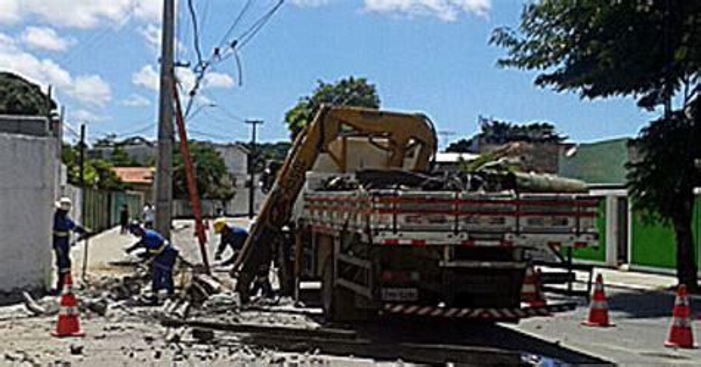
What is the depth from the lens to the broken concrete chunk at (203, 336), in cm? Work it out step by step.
Edges: (192, 334), (215, 336)
True size across the view: about 27.8 cm
Size in the image = sqrt((215 - 192)^2 + (336 - 334)^2) = 23 px
Focal length: about 1060 px
Depth = focal length * true size / size in the image = 1060 * 27.8 / 23 = 1281.2 cm
